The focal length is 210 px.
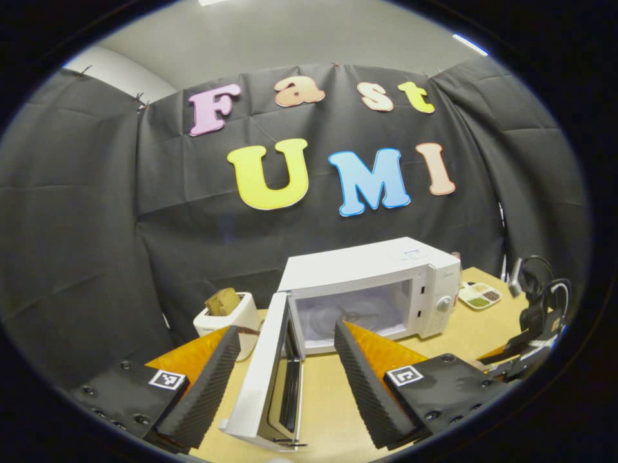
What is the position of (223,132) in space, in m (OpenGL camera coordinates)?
(-0.387, 0.534, -0.802)

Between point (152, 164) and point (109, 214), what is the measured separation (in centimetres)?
35.3

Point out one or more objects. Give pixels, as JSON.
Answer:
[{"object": "microwave", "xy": [373, 289]}]

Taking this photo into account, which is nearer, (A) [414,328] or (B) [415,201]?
(A) [414,328]

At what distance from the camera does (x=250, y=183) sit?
31.64 inches

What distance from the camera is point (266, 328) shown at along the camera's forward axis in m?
0.29

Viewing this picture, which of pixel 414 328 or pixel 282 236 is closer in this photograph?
pixel 414 328

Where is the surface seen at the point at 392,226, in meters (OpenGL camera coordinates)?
(0.378, 0.026, -0.877)

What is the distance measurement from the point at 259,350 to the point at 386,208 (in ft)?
2.69

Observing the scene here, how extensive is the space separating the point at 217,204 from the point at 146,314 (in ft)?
2.11

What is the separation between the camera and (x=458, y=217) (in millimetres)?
887

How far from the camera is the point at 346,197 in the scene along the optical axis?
0.85m

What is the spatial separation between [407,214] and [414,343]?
25.07 inches

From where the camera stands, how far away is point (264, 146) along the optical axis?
824 mm

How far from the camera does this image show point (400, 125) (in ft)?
2.84

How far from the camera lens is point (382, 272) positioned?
42.8cm

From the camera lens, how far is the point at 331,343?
48.4cm
